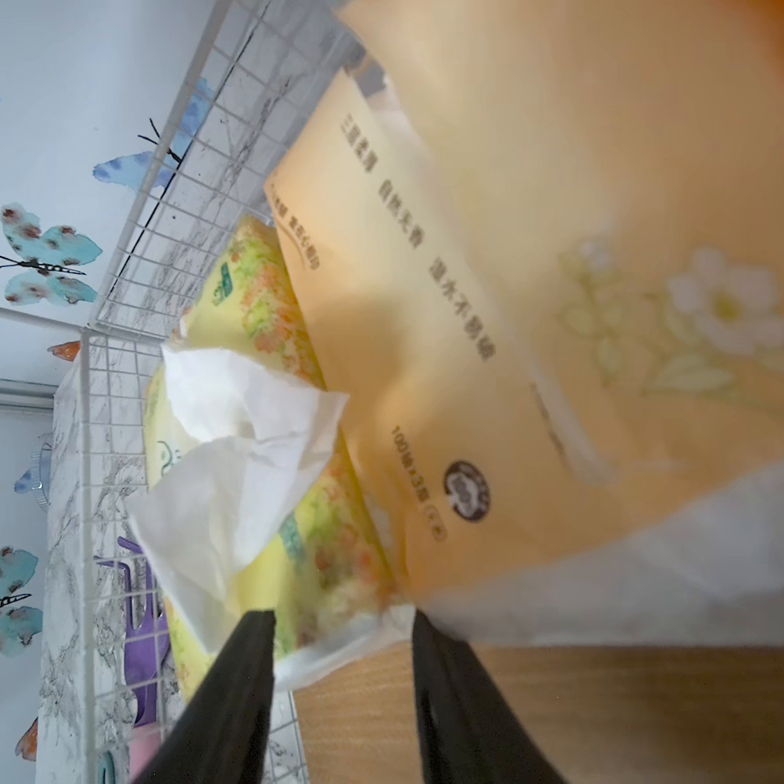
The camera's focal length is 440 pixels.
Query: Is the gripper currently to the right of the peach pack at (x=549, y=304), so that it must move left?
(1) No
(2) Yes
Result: 1
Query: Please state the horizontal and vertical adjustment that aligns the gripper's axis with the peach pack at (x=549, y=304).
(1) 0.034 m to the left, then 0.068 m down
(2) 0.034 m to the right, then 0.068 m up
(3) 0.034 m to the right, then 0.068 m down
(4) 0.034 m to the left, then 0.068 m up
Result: 2
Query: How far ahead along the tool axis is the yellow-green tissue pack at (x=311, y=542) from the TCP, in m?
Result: 0.013 m
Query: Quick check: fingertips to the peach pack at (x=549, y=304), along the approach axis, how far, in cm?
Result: 0.6 cm
